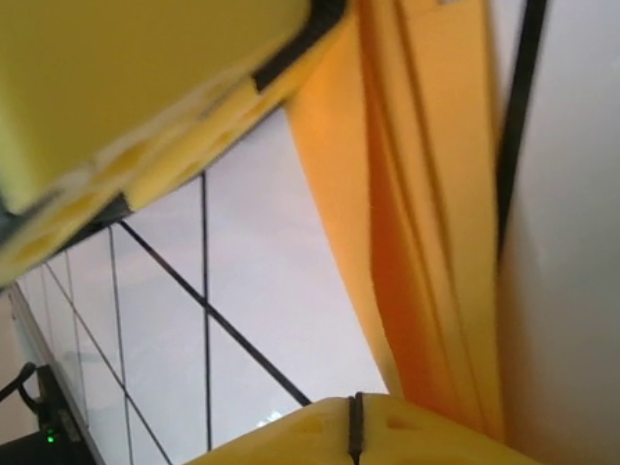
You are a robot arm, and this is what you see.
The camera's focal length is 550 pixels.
Prompt: What distance separates pixel column 441, row 25 from the camera?
A) 5.1 cm B) 8.0 cm
Response: B

Prompt: What distance separates pixel column 139, row 218 from the camera?
A) 45.5 cm B) 21.8 cm
Response: B

Prompt: What distance separates pixel column 264, row 325 from the camera?
A) 8.4 cm B) 14.8 cm C) 2.7 cm D) 4.7 cm
Response: B

Prompt: What distance separates pixel column 440, row 453 from the camera?
A) 4.9 cm B) 2.4 cm C) 3.4 cm D) 7.0 cm
Response: D

Prompt: What distance separates pixel column 544, row 342 from the camera?
A) 7.7 cm B) 4.4 cm
Response: A

Prompt: What distance separates pixel column 422, row 110 from the camera?
A) 8.4 cm B) 1.8 cm C) 3.9 cm
Response: A

Prompt: Looking at this photo, what's the depth of pixel column 31, row 263?
A) 8.7 cm B) 23.3 cm C) 14.2 cm D) 5.3 cm
Response: A

Prompt: Estimate the distance that separates pixel column 441, row 25 and pixel column 440, row 453.
A) 17.9 cm B) 6.0 cm C) 10.3 cm
Response: B

